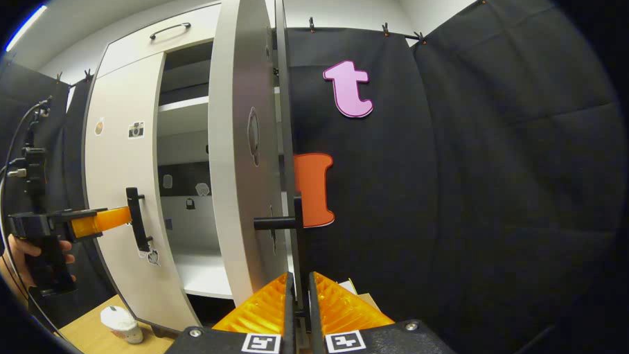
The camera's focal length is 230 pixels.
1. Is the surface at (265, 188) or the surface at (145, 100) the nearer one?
The surface at (265, 188)
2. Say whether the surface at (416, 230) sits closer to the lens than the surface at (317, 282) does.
No
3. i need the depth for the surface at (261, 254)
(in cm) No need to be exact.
17 cm
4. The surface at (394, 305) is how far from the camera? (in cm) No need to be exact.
94 cm
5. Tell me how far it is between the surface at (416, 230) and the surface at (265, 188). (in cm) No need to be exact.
90 cm
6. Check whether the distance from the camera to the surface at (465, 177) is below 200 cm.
Yes
